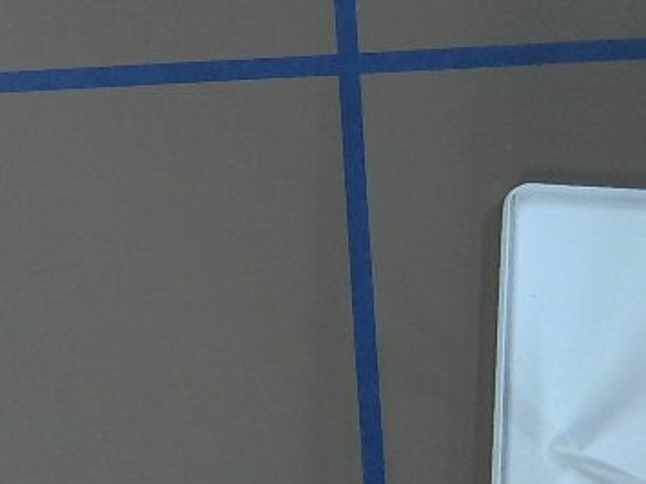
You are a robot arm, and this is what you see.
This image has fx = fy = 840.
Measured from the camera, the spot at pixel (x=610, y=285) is 0.400 m away.
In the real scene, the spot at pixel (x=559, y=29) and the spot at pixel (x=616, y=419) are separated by 0.180 m, point to point.
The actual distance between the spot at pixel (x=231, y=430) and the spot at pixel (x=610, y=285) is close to 0.184 m.
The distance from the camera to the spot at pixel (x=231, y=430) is 0.385 m.
